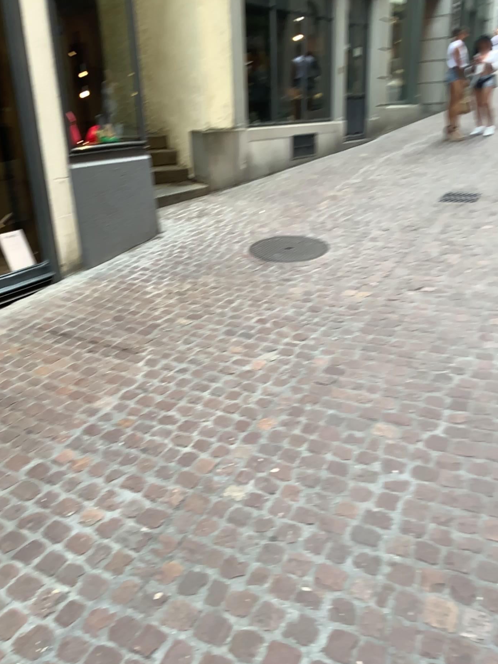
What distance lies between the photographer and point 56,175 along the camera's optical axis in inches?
179

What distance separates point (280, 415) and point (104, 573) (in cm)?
110

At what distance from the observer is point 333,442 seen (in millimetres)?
2501

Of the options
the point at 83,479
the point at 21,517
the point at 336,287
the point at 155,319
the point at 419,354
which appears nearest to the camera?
the point at 21,517

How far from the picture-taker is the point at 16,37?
410cm

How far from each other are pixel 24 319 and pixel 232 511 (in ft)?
8.12

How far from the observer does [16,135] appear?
4.29 metres

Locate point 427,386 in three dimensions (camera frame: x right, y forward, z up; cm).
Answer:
(89, 284, -27)

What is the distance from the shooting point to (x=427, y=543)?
1940 millimetres

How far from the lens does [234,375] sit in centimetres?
310

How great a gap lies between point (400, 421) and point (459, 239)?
284 centimetres

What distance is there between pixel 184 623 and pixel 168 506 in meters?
0.54

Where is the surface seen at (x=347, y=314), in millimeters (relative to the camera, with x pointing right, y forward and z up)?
(646, 3720, 116)

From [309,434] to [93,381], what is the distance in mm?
1280

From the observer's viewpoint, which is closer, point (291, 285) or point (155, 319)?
point (155, 319)

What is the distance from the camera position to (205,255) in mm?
4953

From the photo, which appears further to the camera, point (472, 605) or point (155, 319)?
point (155, 319)

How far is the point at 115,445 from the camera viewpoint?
2596mm

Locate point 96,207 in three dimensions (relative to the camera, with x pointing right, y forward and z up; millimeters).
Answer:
(-1310, 4836, 1068)

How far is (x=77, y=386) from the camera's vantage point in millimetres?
3087

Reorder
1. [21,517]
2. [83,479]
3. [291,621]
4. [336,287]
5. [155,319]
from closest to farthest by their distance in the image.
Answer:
1. [291,621]
2. [21,517]
3. [83,479]
4. [155,319]
5. [336,287]

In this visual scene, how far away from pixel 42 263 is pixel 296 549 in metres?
3.47
